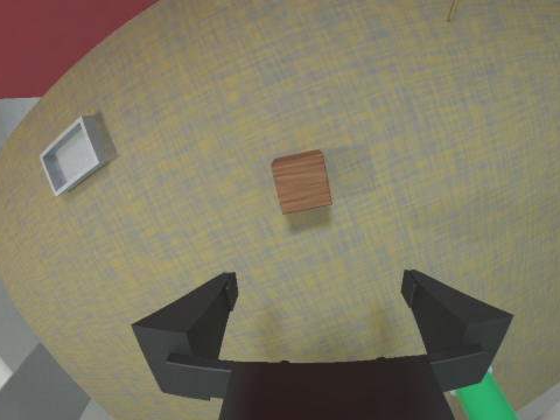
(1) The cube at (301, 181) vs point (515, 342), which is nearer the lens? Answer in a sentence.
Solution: Between point (515, 342) and the cube at (301, 181), the nearer to the camera turns out to be the cube at (301, 181).
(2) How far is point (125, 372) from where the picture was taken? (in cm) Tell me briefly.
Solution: Along the camera's viewing axis, point (125, 372) is 40.8 centimeters out.
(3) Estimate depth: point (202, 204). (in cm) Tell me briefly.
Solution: Along the camera's viewing axis, point (202, 204) is 29.6 centimeters out.
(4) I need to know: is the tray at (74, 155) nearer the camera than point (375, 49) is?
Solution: Nope
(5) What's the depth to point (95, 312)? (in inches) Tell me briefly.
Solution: Point (95, 312) has a depth from the camera of 14.3 inches.
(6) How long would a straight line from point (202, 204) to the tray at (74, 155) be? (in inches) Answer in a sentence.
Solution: Measured in 3D, the distance from point (202, 204) to the tray at (74, 155) is 7.4 inches.
